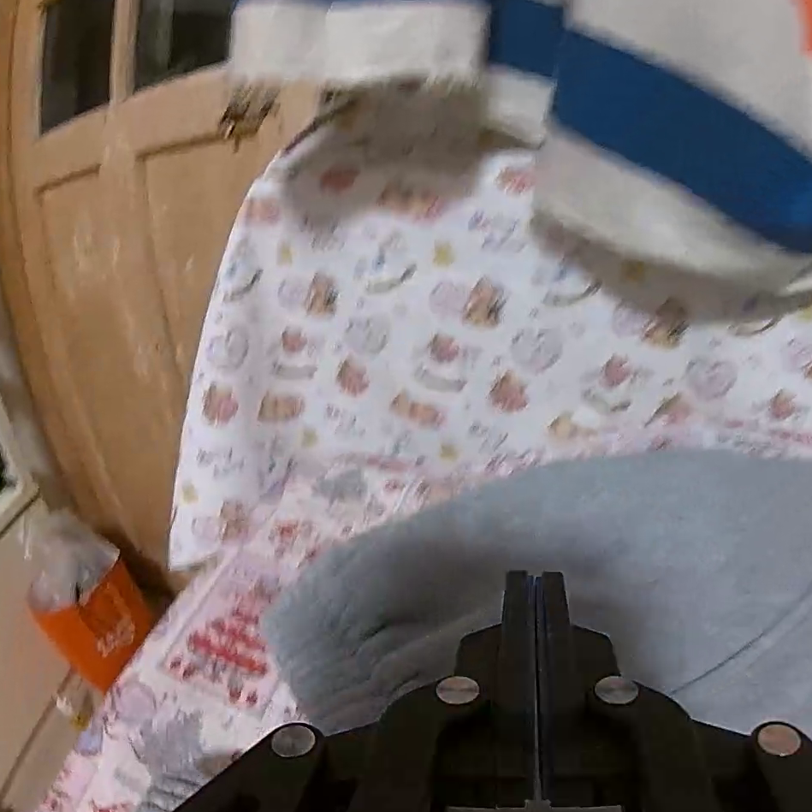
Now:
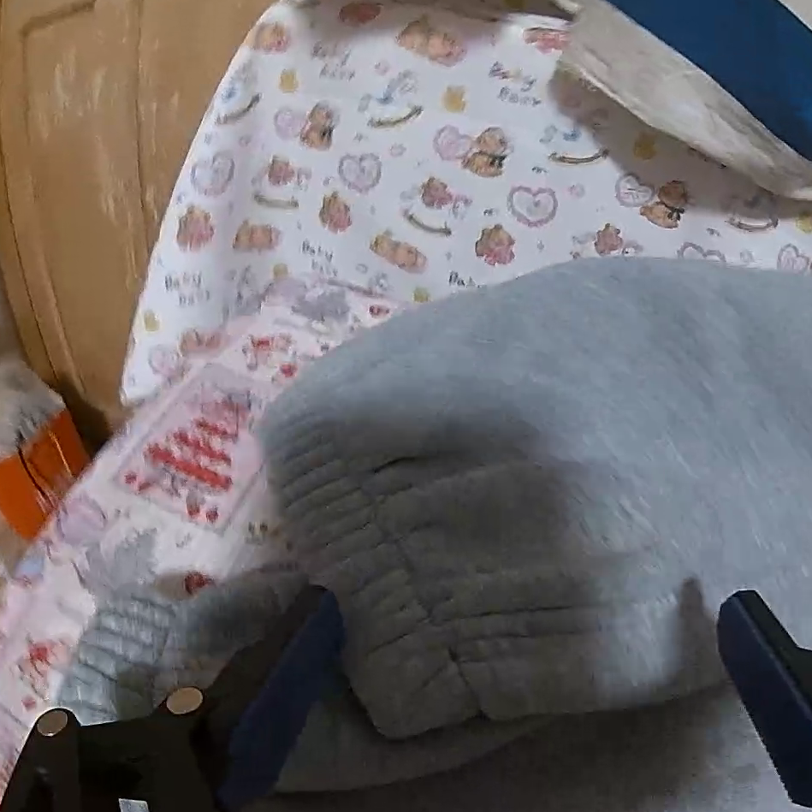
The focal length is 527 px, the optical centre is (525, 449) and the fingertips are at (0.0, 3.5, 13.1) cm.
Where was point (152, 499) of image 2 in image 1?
[196, 684]
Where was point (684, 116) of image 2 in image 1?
[659, 240]
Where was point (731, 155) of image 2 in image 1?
[713, 268]
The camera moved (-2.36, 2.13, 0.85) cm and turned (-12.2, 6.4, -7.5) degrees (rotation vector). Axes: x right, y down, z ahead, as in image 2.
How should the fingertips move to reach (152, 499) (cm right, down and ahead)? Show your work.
Same point in image 1: (196, 684)
Lens distortion: too large to triangulate
Depth ≈ 15.2 cm
Right of the camera ≈ -13.2 cm
Down from the camera ≈ 1.8 cm
From the fingertips = (right, down, depth) - fingertips = (-13.2, 1.8, 15.2) - (0.0, 3.5, 13.1) = (-13.2, -1.7, 2.1) cm
Is that point where the fingertips would close? no
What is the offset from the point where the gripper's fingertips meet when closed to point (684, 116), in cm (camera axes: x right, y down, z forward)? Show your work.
Same point in image 1: (659, 240)
Lens distortion: too large to triangulate
Depth ≈ 24.6 cm
Right of the camera ≈ 9.0 cm
Down from the camera ≈ -18.9 cm
From the fingertips = (right, down, depth) - fingertips = (9.0, -18.9, 24.6) - (0.0, 3.5, 13.1) = (9.0, -22.4, 11.5) cm
Is that point where the fingertips would close? no
